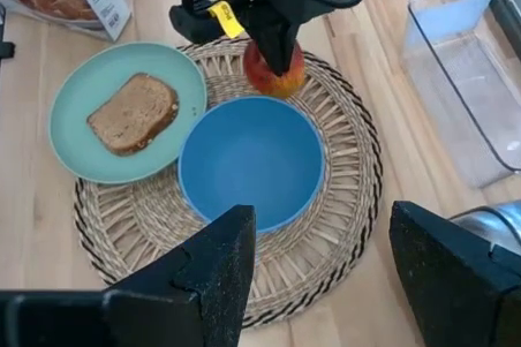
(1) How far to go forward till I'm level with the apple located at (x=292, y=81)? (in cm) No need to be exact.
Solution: It's 34 cm.
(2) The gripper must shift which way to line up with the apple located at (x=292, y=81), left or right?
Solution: The apple located at (x=292, y=81)? left.
